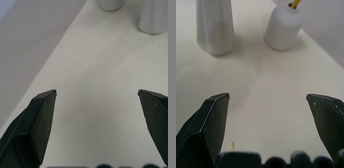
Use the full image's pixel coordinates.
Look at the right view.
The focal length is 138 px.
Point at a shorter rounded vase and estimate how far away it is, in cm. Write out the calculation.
Location: (283, 26)
Edge pixels: (273, 48), (291, 8)
Apparent size = √((291 - 273)² + (48 - 8)²) = 44 px
True size ≈ 9.8 cm
Depth = focal length × true size / apparent size = 138 × 9.8 / 44 = 30.7 cm
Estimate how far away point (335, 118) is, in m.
0.070
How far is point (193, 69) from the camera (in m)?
0.291
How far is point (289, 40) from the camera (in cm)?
32.7
